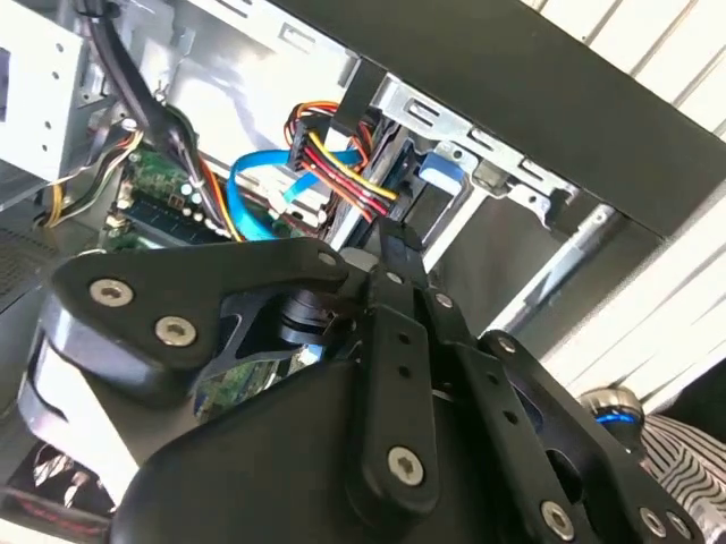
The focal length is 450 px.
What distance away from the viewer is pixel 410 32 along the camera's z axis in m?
0.136

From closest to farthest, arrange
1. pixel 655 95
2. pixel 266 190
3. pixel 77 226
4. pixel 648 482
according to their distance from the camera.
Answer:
pixel 648 482
pixel 655 95
pixel 266 190
pixel 77 226

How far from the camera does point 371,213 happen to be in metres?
0.188

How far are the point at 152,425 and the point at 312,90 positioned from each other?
28.6 cm

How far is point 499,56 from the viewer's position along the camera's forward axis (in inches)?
5.43

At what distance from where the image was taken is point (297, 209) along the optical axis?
1.146 feet

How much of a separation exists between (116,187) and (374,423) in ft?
1.148

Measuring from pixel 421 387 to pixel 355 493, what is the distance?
0.025 m

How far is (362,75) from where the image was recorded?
0.483 ft

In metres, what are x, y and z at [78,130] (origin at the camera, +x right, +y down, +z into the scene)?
(-0.157, -0.077, 0.248)

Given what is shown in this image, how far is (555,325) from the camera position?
0.623ft

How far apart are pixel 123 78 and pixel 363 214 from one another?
122mm

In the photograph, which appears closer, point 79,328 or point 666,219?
point 79,328

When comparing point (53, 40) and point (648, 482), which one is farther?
point (53, 40)

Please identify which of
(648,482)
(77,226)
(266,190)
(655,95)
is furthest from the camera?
(77,226)

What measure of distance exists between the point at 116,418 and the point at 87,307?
0.058ft

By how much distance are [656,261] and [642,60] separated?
0.525 feet

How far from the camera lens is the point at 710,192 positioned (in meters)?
0.156

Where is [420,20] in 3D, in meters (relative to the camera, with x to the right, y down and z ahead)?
(0.018, -0.075, 0.134)

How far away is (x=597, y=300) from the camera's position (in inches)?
7.16

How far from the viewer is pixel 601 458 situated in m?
0.094

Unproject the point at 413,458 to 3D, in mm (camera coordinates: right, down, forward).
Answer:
(8, 29, 68)
